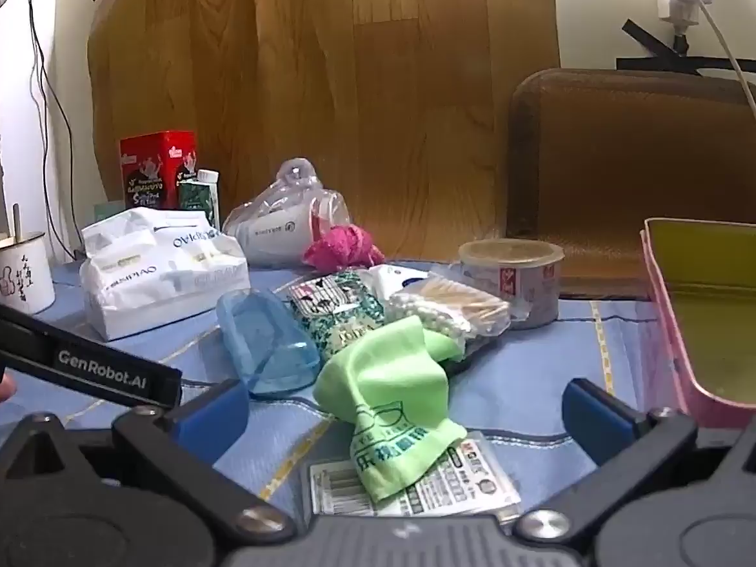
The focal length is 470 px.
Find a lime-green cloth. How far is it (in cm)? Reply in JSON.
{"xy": [384, 385], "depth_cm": 22.0}
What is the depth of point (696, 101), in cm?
51.0
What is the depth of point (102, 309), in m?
0.34
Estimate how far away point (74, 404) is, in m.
0.25
